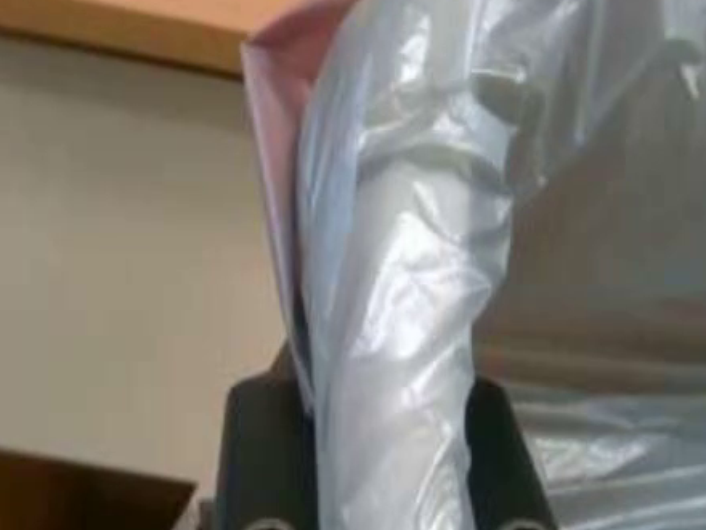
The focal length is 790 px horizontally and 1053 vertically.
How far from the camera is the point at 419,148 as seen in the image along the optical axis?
0.358 feet

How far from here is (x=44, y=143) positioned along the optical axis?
1.058ft

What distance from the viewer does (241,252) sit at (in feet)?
1.116

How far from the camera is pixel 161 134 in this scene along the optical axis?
325 mm

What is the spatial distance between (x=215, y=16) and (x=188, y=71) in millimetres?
21

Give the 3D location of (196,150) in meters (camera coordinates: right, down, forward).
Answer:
(-0.066, -0.036, 0.328)

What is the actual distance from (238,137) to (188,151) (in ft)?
0.070

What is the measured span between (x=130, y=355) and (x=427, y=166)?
0.878ft

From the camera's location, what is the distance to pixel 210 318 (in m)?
0.347

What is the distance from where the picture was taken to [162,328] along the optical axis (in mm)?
347

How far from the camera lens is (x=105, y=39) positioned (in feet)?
0.990

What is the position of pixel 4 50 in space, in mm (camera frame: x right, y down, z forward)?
(-142, -65, 311)

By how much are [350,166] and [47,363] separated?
0.919 feet

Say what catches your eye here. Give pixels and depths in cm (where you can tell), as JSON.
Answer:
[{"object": "table", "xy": [101, 187], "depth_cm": 32.9}, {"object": "garbage bag", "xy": [632, 90]}]

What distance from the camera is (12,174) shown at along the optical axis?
0.325 m
